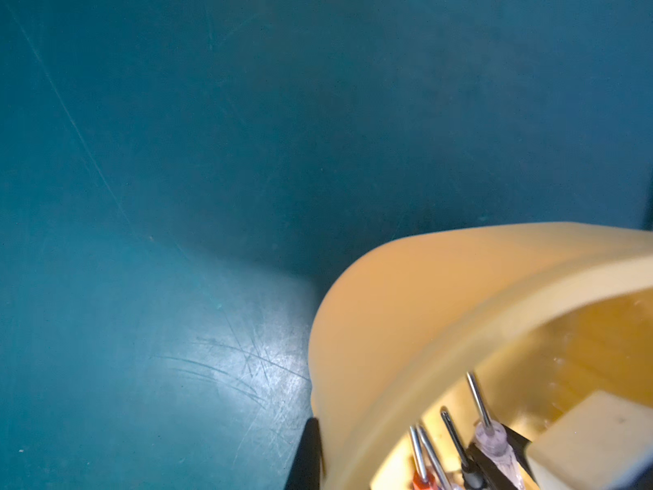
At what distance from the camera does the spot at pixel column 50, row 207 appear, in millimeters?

123 mm.

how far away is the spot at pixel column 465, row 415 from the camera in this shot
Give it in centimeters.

15.4 cm.

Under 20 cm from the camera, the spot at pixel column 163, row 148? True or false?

True.

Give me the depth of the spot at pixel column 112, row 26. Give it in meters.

0.112 m.

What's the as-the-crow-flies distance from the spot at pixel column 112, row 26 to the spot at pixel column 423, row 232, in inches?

6.3 in.

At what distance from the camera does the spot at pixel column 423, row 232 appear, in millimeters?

144 mm.

